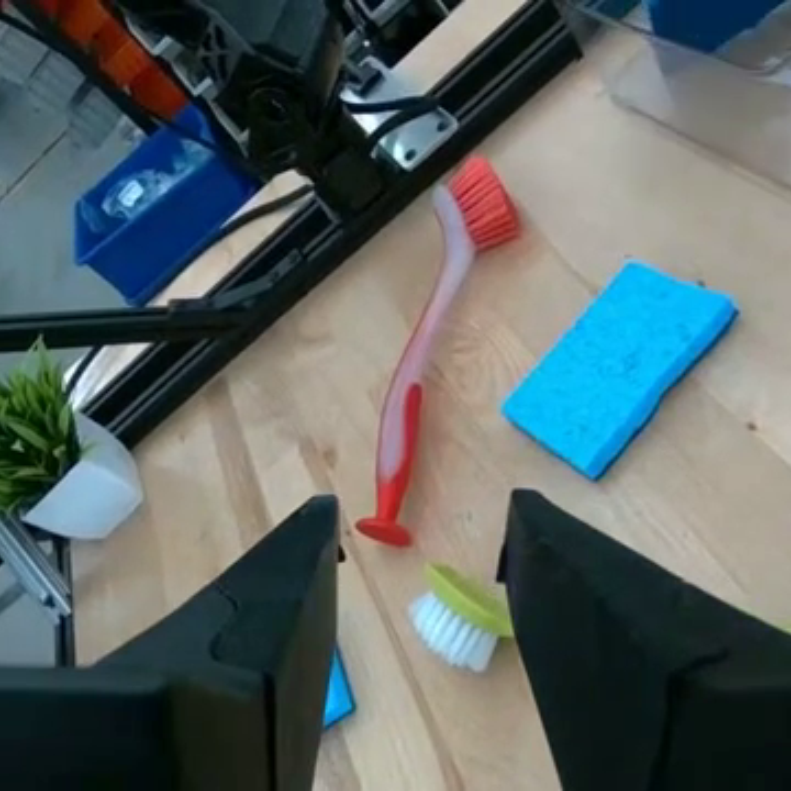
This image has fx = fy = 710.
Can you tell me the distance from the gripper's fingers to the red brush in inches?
14.4 inches

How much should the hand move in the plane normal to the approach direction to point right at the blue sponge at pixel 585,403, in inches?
right 4.1 inches and down 2.6 inches

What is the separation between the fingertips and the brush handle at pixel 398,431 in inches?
11.1 inches

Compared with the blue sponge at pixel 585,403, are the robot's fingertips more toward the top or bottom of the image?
bottom

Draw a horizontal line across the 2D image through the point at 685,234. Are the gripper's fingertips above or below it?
below

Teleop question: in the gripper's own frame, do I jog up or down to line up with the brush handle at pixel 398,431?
down

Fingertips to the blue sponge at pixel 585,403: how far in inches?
10.0 inches

